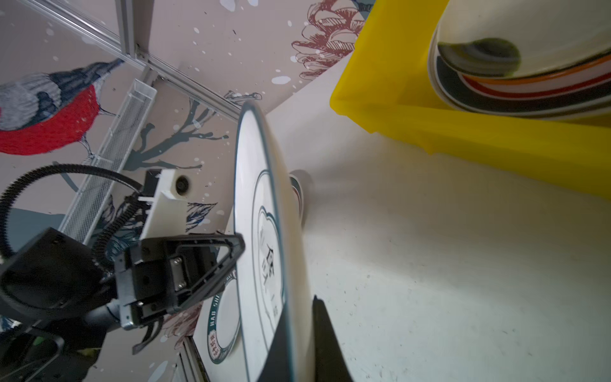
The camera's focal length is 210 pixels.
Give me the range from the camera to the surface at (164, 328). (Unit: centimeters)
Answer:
~66.0 centimeters
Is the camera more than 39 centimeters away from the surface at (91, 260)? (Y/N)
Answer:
N
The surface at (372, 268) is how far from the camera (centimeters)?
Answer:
~26.3 centimeters
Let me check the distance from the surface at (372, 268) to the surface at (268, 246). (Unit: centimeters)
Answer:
~17.2 centimeters
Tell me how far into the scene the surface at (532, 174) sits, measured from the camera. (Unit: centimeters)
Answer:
~17.1 centimeters
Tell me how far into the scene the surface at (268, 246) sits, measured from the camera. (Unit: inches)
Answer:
~5.5 inches
